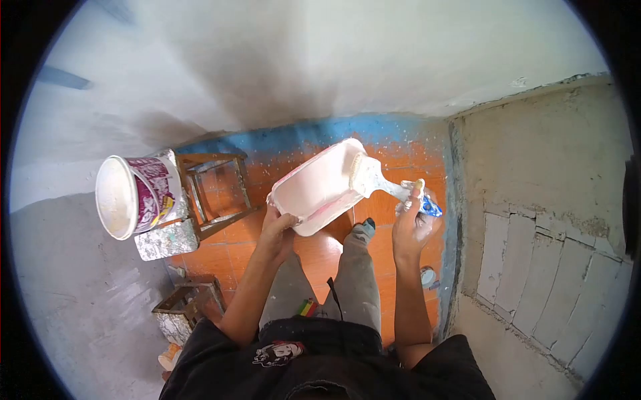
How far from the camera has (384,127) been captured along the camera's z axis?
1.158 metres

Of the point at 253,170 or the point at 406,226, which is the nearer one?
the point at 406,226

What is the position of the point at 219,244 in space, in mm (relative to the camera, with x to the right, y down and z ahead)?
(-691, 244, 1205)

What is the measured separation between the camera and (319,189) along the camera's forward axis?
421 mm

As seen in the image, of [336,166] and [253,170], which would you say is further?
[253,170]

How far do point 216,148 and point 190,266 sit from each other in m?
0.855

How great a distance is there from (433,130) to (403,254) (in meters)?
1.215

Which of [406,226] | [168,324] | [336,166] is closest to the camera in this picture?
[406,226]

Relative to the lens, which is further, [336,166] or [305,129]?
[305,129]

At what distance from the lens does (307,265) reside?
4.271ft

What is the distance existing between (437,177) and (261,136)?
1157 millimetres

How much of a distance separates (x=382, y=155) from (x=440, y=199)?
1.723 ft

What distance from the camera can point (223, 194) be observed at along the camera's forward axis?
1.161 m

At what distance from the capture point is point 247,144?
112.8cm

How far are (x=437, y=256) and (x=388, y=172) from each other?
72.8 centimetres

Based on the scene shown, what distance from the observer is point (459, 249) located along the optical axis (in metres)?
1.296

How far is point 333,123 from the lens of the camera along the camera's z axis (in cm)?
114.6

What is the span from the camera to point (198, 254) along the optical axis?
1.202m

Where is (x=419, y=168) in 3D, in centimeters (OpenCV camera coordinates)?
(61.2, -25.2, 122.0)

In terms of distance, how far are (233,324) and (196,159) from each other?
1.940ft

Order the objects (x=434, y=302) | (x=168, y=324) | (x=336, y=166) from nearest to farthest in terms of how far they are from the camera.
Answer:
(x=336, y=166), (x=168, y=324), (x=434, y=302)

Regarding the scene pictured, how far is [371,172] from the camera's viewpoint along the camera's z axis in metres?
0.331

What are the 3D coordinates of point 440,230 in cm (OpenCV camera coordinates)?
(81.5, 16.4, 128.0)
